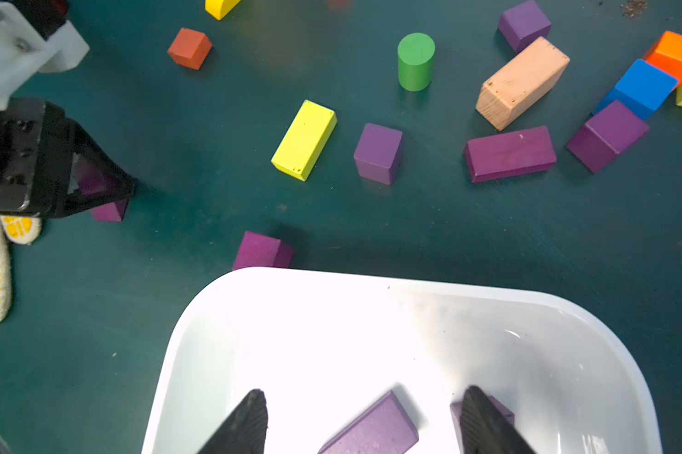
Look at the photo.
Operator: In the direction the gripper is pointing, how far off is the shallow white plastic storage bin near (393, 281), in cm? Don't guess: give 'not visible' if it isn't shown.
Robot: 7.7
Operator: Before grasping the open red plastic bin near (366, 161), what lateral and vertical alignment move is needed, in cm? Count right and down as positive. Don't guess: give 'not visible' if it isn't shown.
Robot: not visible
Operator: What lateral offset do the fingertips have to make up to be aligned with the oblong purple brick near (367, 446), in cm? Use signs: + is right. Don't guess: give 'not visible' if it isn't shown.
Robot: +0.6
